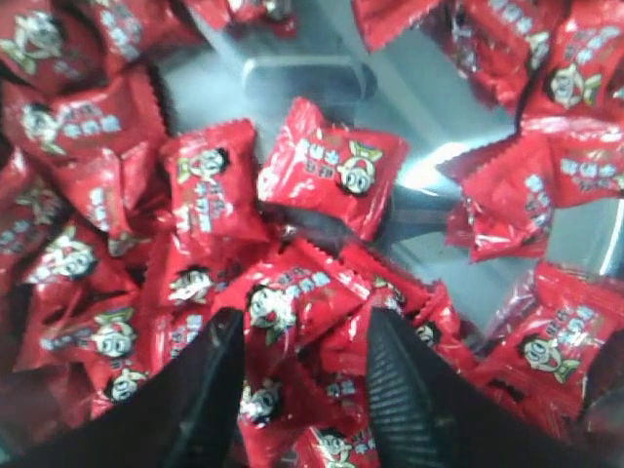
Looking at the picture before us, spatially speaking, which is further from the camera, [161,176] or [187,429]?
[161,176]

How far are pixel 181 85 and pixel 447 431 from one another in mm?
119

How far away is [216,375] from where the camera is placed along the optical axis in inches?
3.43

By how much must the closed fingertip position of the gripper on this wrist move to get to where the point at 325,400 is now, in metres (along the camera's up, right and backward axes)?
(-0.021, 0.005, -0.017)

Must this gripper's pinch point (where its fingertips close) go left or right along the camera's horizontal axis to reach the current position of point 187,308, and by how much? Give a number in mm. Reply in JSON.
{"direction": "left", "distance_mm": 36}

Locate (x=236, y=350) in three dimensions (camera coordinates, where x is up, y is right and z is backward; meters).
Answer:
(-0.029, -0.016, -0.104)

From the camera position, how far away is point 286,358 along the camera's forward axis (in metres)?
0.130

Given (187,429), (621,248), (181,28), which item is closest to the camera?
(187,429)

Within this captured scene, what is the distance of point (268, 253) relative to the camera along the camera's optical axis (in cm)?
14.8

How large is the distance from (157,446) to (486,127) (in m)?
0.124

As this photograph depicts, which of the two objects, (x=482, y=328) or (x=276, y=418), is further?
(x=482, y=328)

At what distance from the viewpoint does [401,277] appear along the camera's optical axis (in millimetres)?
149

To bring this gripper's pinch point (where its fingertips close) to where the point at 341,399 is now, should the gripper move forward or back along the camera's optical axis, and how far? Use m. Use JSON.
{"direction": "forward", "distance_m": 0.029}

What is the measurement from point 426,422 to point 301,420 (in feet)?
0.233

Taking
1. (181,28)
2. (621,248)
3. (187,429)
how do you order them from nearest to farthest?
(187,429) → (181,28) → (621,248)

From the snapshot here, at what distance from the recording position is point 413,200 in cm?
15.4

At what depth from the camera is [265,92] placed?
0.146 metres

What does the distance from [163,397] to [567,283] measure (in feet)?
0.386

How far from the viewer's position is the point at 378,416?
0.105m

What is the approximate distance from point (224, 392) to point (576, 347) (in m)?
0.105

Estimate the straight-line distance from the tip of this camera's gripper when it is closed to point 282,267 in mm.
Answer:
28

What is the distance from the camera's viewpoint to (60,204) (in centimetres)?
14.2

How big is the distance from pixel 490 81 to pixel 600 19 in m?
0.029

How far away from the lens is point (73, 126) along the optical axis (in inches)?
5.26

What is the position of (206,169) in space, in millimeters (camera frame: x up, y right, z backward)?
(13, -30, -136)

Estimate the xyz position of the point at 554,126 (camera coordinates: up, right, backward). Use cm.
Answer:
(2.4, 6.6, -13.1)
